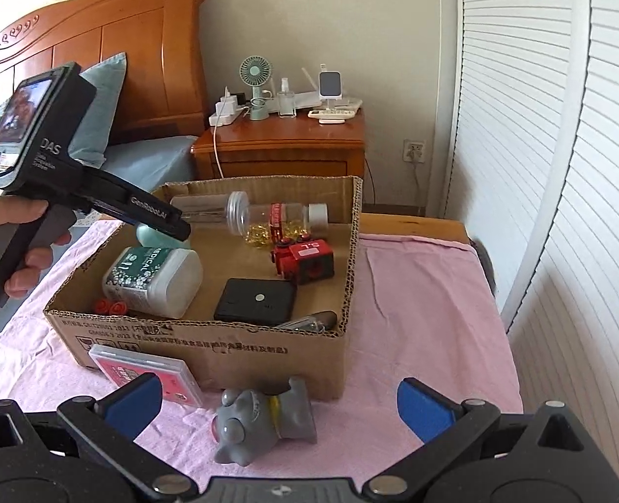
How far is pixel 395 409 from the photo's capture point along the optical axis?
255 millimetres

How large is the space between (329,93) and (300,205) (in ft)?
2.463

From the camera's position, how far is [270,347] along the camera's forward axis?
228 mm

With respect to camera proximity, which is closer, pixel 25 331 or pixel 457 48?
pixel 25 331

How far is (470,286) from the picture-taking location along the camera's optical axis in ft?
1.191

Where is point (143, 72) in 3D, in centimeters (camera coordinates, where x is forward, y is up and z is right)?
(102.7, 61.2, -53.2)

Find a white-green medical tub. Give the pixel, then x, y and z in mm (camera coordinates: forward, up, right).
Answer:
(154, 276), at (307, -21, -138)

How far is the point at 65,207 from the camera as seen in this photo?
0.207 metres

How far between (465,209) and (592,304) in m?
0.752

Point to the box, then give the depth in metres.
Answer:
(244, 345), 0.232 metres

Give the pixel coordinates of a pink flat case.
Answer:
[146, 372]

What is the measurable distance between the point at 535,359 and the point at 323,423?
1.552 feet

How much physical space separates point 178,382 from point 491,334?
27.6 centimetres

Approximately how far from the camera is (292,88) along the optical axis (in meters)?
1.199

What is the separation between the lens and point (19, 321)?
0.348 meters

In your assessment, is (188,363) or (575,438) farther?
(188,363)

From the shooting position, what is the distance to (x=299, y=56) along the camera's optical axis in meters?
1.148

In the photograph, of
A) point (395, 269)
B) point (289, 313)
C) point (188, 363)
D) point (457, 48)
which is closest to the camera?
point (188, 363)

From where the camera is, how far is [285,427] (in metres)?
0.220

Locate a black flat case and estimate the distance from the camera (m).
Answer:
(257, 301), 0.321 m

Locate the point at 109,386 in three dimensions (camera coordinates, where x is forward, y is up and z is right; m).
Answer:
(0.279, -0.118, -0.180)
